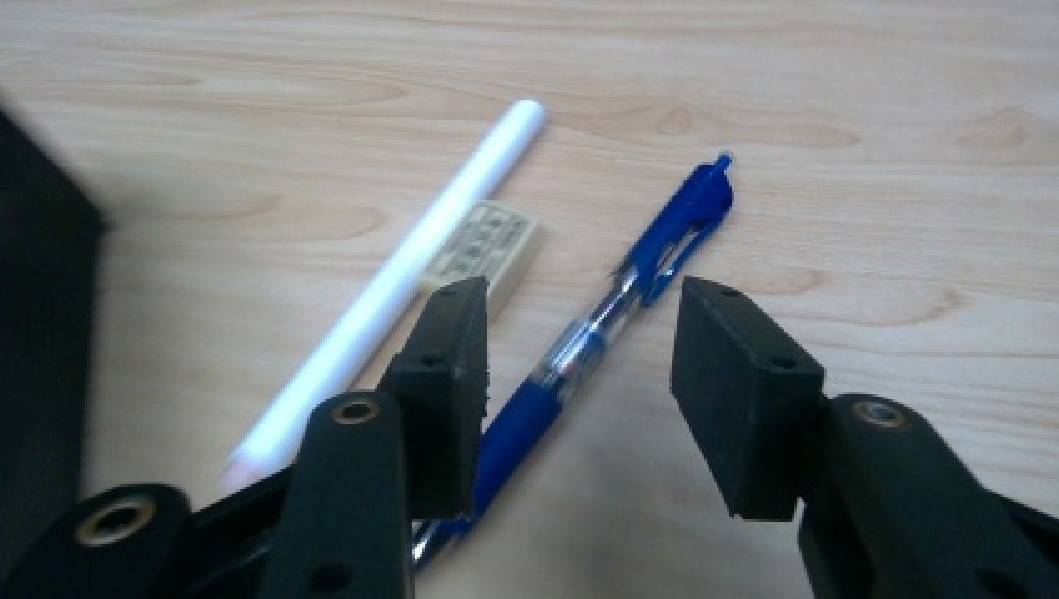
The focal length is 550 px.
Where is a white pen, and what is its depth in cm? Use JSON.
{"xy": [328, 370], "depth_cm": 13.8}
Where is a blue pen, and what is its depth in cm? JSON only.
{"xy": [690, 218], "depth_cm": 15.6}
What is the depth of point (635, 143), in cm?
18.4
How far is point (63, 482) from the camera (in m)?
0.132
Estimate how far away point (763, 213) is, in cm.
16.3
